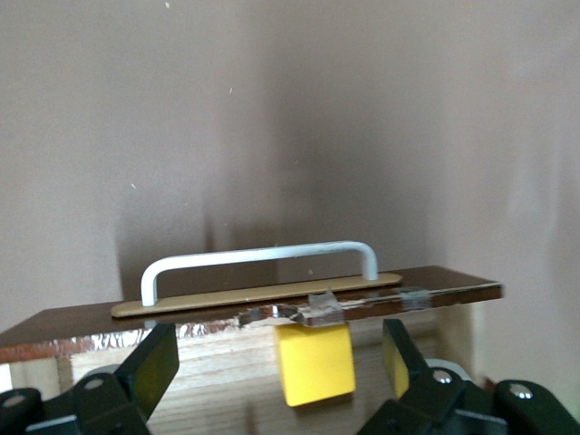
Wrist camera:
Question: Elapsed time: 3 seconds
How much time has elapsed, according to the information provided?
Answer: The elapsed time is 3 seconds.

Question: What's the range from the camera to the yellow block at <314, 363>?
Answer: 24.3 centimeters.

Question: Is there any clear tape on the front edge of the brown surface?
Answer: Yes, there is clear tape on the front edge of the brown surface.

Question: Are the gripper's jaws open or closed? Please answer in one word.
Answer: Open.

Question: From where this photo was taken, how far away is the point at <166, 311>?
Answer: 22.9 centimeters, roughly.

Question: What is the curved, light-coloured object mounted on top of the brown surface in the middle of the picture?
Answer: It is a handle.

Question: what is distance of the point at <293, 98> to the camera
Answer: The depth is 39.9 centimeters.

